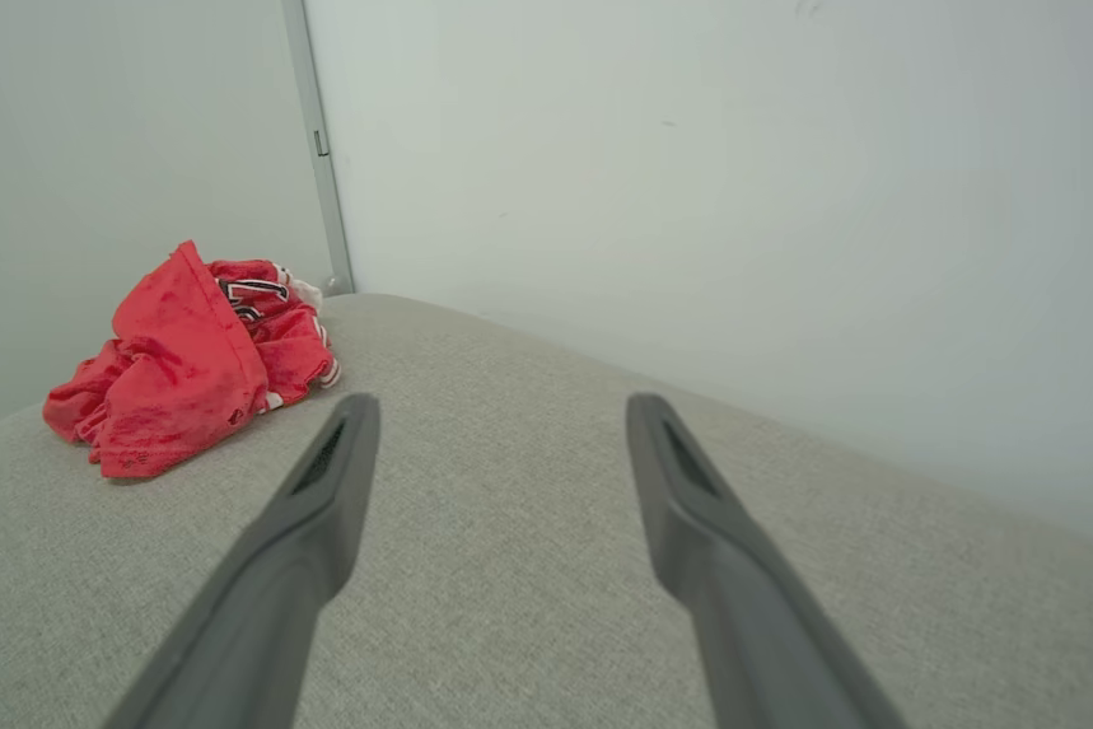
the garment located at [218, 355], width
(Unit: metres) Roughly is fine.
0.20 meters.
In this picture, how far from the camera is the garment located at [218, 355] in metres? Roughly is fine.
0.40 meters.
